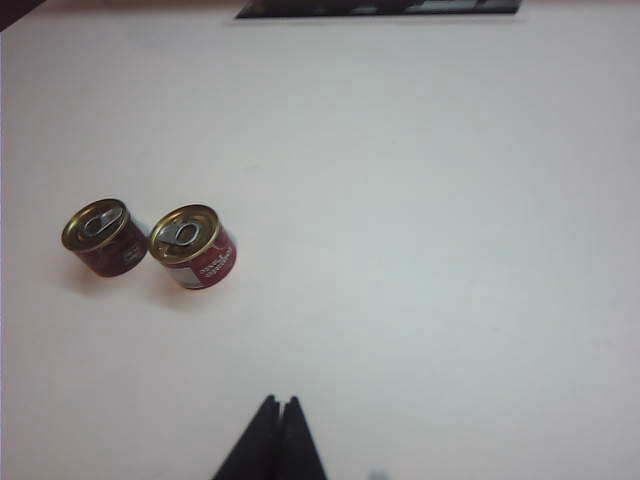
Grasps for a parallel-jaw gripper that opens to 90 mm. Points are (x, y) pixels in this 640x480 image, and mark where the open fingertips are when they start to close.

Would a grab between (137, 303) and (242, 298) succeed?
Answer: No

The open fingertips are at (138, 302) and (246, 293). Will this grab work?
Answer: No

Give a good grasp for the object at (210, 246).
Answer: [[157, 286], [242, 230]]

